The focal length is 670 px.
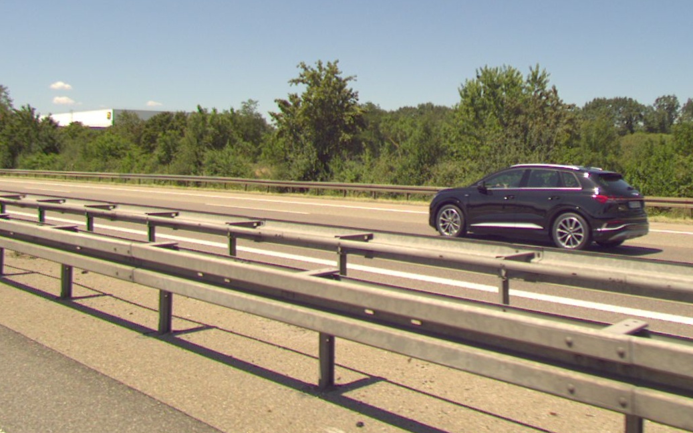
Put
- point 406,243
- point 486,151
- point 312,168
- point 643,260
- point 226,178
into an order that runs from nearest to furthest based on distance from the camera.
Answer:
point 643,260, point 406,243, point 486,151, point 312,168, point 226,178

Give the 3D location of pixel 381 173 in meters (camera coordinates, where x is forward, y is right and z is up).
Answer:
(34.82, 1.85, 2.19)

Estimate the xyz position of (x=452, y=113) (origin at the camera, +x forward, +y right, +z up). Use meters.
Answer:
(34.50, 5.62, 5.23)

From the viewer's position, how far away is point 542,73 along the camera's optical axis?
1169 inches

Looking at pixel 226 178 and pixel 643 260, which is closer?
pixel 643 260

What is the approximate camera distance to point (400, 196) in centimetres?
3250

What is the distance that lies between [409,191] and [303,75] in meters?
12.9

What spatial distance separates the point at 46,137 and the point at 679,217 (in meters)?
66.1

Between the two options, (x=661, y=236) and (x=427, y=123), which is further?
(x=427, y=123)

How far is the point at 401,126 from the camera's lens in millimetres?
34934

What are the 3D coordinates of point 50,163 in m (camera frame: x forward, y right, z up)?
(64.20, -27.25, 4.96)

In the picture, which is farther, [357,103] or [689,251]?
[357,103]

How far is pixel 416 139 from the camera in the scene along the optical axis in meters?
32.3

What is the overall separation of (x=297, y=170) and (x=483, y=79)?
1211cm

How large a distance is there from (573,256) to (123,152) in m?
52.6

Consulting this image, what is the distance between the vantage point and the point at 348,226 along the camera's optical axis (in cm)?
1764

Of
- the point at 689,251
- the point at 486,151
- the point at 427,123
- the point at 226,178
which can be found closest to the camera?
the point at 689,251

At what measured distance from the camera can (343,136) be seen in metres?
35.6

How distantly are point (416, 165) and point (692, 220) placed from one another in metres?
21.9

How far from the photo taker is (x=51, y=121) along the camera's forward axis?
69.9 metres

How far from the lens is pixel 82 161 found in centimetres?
6062

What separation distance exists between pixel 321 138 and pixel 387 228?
20356mm

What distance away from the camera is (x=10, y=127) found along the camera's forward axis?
68660 millimetres
